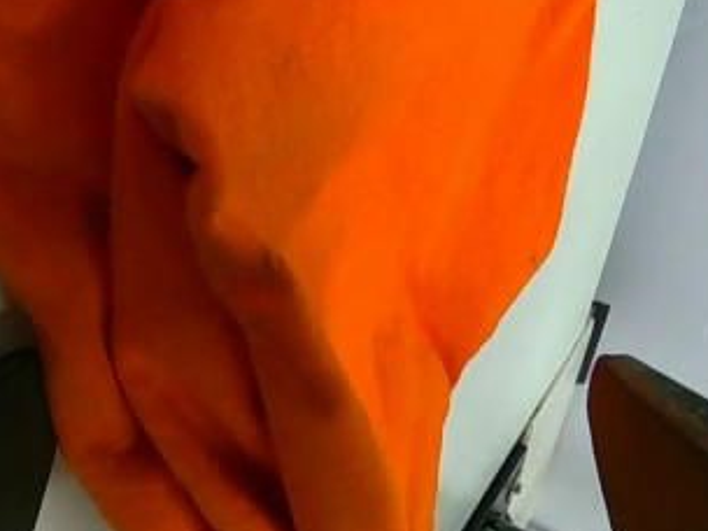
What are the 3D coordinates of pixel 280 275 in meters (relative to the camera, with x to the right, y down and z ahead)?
(-0.010, 0.001, 0.119)

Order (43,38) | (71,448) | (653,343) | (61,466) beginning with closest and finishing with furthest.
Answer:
(43,38), (71,448), (61,466), (653,343)

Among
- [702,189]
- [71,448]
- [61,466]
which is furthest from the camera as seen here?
[702,189]

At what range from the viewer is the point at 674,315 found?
2.808ft

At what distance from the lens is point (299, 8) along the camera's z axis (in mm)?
118

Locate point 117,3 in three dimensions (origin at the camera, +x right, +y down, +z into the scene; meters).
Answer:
(-0.030, -0.033, 0.116)

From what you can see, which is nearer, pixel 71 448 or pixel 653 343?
pixel 71 448

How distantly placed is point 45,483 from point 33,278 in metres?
0.038

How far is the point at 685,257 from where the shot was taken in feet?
2.704

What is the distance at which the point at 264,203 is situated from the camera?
11.7 centimetres

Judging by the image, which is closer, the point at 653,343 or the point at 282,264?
the point at 282,264

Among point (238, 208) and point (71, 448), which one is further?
point (71, 448)

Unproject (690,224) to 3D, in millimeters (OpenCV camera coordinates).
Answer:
(300, -36, 808)

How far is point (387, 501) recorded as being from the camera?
14.4 cm

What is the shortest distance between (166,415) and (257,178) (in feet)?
0.148

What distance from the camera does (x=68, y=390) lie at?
0.448 feet

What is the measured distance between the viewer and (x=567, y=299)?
0.680 m

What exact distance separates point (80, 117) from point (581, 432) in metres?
0.898

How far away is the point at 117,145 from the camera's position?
0.392 ft

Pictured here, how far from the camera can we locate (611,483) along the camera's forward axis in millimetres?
137

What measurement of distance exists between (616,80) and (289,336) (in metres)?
0.456

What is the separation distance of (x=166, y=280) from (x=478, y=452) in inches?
18.83
